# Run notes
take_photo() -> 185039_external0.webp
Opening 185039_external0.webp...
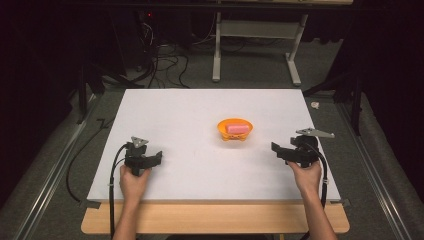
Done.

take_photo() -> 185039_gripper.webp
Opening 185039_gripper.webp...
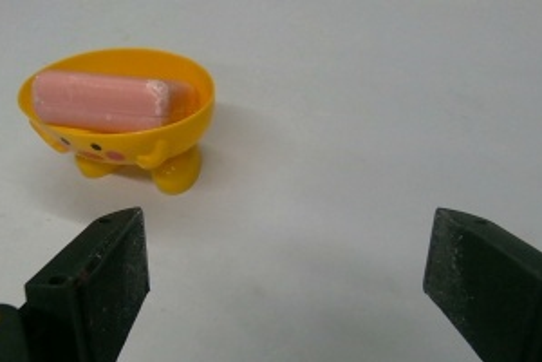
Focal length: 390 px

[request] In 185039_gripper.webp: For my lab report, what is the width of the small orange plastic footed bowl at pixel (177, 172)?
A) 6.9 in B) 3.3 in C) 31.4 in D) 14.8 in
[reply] B
